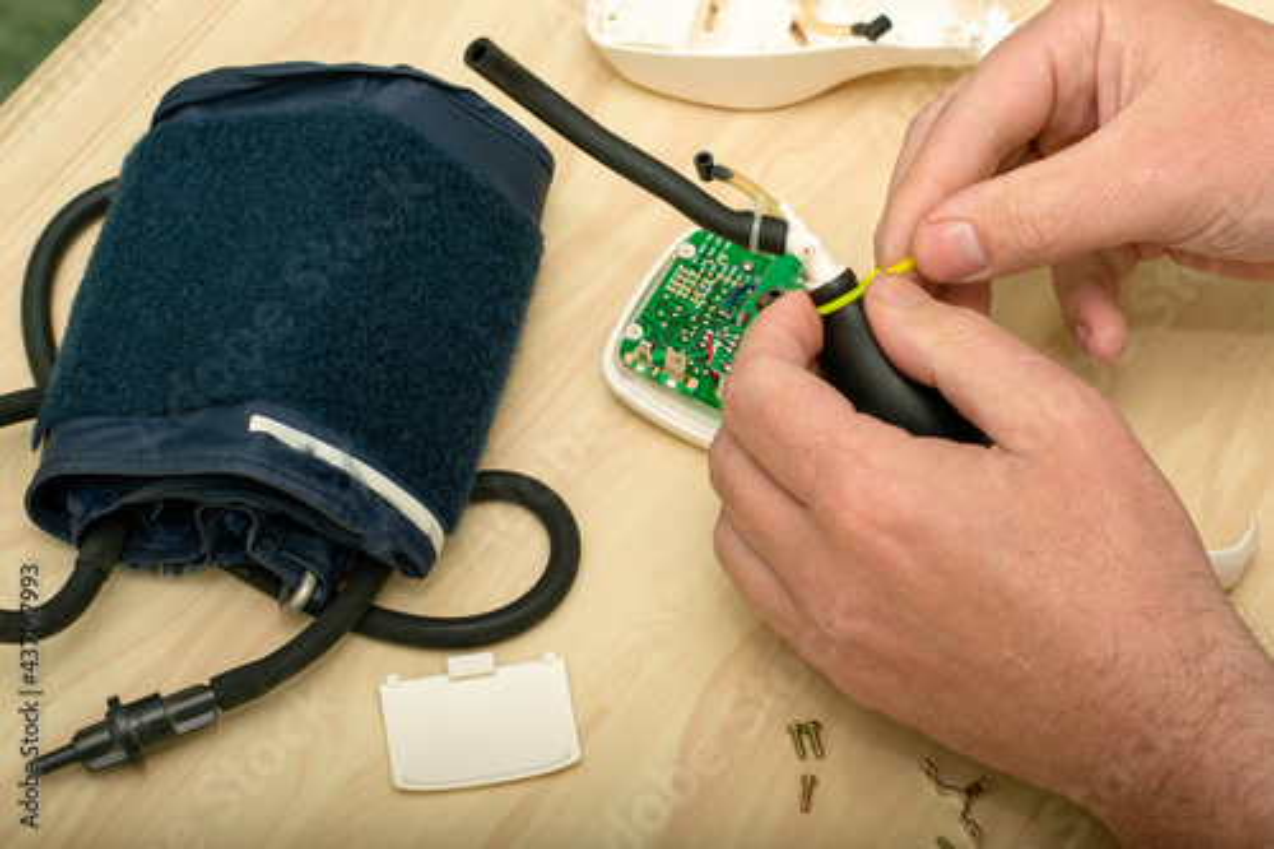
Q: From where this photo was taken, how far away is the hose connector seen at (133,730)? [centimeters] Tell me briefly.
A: The depth is 54.1 cm.
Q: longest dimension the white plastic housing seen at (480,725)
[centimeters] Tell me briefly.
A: It's 6.6 cm long.
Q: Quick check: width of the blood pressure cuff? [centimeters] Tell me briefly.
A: Maybe 15.5 cm.
